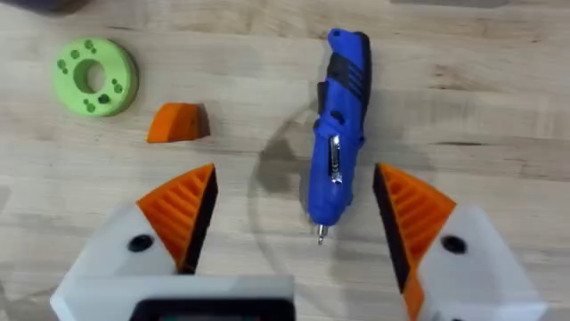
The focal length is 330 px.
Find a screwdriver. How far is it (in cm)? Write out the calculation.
Position in the image: (338, 134)
Endpoints: (323, 238), (351, 32)
Size in the image = sqrt((351 - 323)^2 + (238 - 32)^2) = 208 px
Actual size: about 21.8 cm
Distance from the camera = focal length * actual size / size in the image = 330 * 21.8 / 208 = 34.6 cm
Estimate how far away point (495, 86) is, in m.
0.353
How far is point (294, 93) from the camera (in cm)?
36.6
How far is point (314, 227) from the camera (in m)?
0.378
